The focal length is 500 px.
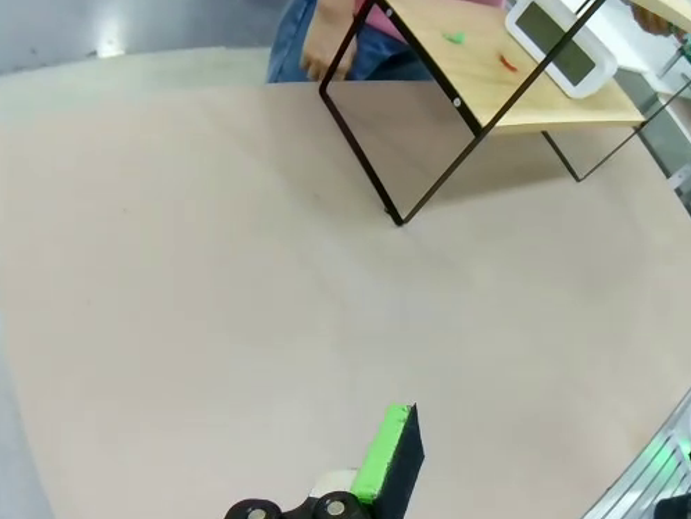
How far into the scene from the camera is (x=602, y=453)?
58.2cm

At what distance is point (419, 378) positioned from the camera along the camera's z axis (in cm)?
51.6

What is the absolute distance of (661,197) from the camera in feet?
3.084

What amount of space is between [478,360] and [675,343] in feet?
1.365

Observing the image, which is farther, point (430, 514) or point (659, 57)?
point (659, 57)

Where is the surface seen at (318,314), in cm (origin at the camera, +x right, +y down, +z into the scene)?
(-2.7, 5.4, 49.6)

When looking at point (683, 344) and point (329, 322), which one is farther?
point (683, 344)

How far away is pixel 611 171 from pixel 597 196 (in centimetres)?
11.9

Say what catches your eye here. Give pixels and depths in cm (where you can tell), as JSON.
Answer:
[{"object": "white clock-like box", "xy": [557, 38]}, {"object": "brown counter", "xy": [243, 281], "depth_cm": 47.2}]

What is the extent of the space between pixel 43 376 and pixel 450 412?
39.6 cm

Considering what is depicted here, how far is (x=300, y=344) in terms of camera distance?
0.465 m

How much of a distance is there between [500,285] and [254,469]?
43.5cm

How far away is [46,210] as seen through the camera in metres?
0.396

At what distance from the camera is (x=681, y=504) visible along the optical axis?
628mm

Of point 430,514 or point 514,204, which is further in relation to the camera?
point 514,204

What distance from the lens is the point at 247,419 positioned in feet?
1.292

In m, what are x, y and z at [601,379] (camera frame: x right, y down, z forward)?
(0.372, 0.170, 0.648)

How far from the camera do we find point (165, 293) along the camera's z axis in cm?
42.0
